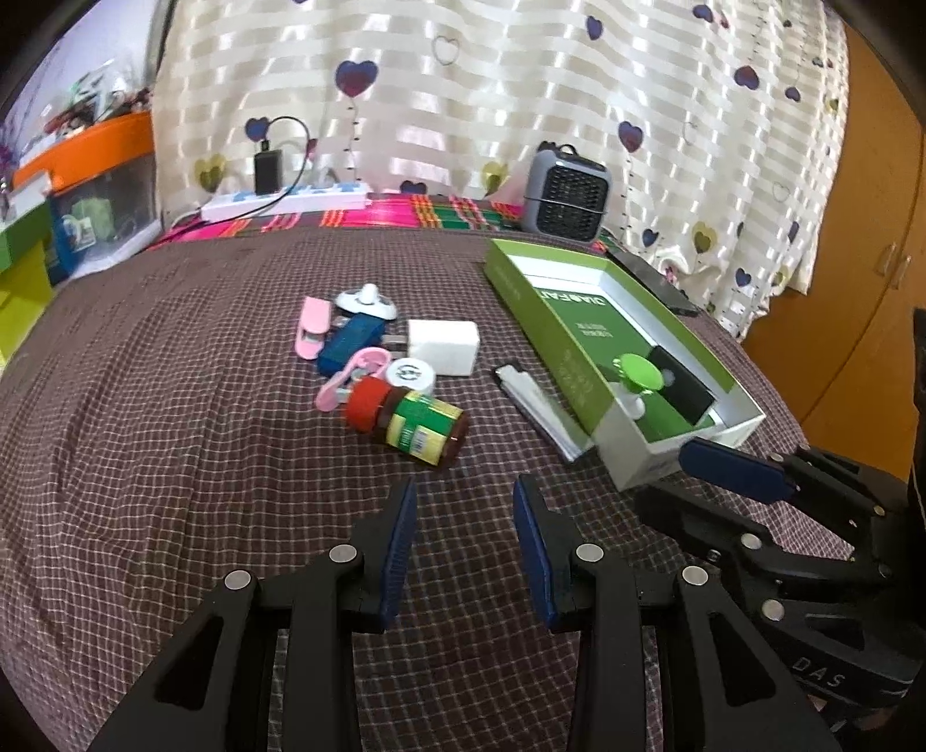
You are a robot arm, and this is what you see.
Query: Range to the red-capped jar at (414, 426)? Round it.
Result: The camera is 15 cm from the red-capped jar at (414, 426).
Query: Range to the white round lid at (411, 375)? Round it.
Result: The camera is 19 cm from the white round lid at (411, 375).
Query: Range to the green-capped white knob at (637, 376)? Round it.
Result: The camera is 20 cm from the green-capped white knob at (637, 376).
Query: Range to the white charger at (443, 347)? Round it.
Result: The camera is 20 cm from the white charger at (443, 347).
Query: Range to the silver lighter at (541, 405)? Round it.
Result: The camera is 20 cm from the silver lighter at (541, 405).
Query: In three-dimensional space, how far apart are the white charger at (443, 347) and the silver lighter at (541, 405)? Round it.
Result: About 6 cm apart.
